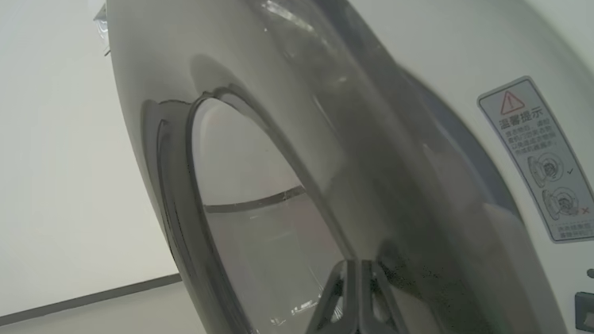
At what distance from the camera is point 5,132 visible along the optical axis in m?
1.685

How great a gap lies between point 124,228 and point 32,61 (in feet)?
2.263

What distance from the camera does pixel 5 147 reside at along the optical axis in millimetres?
1694

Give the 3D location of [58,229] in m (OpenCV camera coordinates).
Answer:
(-1.003, 0.270, 1.746)

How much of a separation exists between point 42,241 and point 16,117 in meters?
0.509

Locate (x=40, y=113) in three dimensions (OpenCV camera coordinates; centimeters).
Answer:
(-97.9, -19.4, 167.3)

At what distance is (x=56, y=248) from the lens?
1759 millimetres

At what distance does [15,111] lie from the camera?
1674 mm

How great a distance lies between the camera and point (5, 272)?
1.770 metres

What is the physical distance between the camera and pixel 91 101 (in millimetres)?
1602

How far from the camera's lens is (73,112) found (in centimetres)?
160.3

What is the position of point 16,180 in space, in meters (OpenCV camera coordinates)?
(-1.127, 0.063, 1.713)

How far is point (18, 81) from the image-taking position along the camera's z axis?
1654 mm

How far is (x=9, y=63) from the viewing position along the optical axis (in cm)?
162.8
